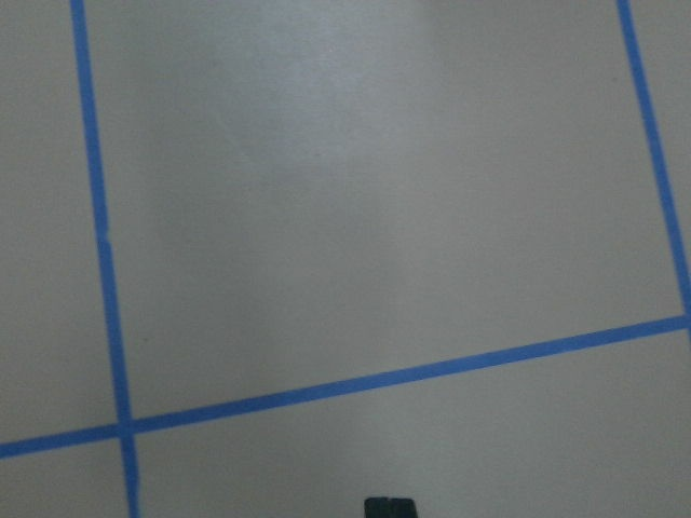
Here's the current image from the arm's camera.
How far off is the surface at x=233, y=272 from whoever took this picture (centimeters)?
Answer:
36.0 cm from the camera.
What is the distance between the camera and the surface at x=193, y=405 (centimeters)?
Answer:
About 35.1 cm from the camera.
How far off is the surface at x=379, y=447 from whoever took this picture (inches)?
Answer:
The surface at x=379, y=447 sits about 14.1 in away.
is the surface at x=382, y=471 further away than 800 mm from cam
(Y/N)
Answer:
N
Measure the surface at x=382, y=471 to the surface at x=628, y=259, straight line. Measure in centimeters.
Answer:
They're about 24.4 cm apart.
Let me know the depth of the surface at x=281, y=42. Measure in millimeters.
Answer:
Maybe 377 mm.
